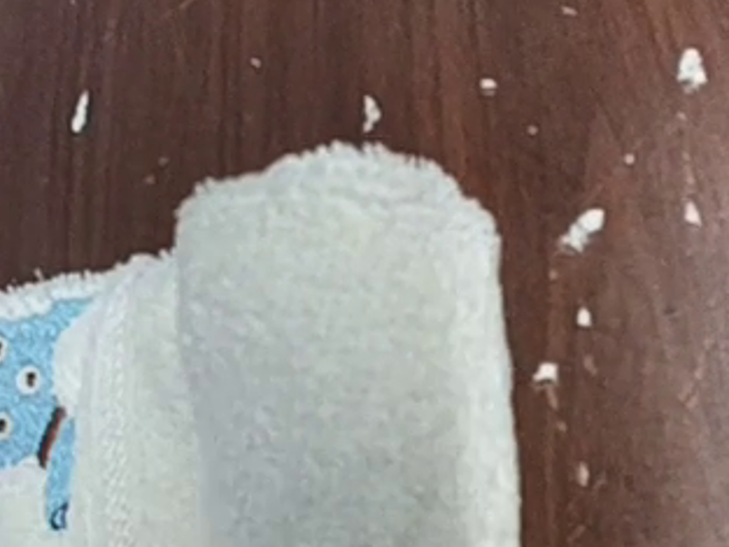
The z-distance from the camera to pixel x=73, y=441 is 11.6 cm.
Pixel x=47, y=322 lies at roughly 12.9 cm from the camera.
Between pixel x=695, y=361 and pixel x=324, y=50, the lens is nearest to pixel x=695, y=361.
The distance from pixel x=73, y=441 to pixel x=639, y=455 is 8.6 cm.
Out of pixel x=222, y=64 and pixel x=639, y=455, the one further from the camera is pixel x=222, y=64.
